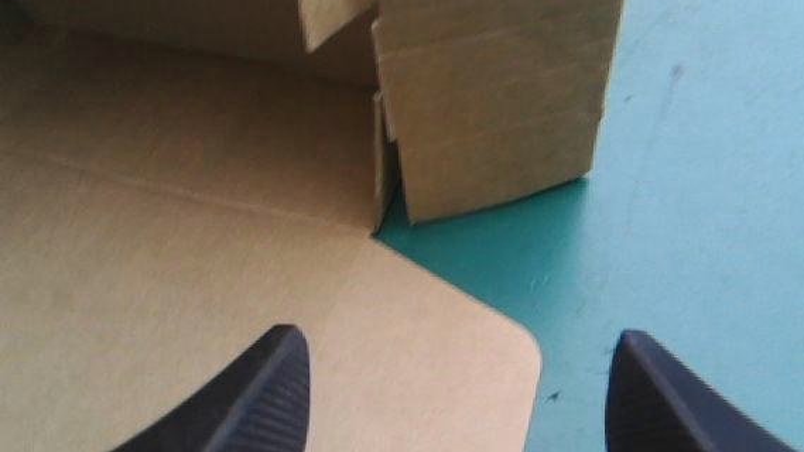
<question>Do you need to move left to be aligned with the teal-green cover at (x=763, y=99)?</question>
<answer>No</answer>
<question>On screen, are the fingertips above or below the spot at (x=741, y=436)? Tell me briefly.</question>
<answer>In the picture, the fingertips are above the spot at (x=741, y=436).</answer>
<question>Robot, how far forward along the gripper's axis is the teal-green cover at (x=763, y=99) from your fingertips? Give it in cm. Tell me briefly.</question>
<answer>28.7cm.</answer>
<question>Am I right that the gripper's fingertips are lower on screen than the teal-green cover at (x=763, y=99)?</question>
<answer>Yes.</answer>
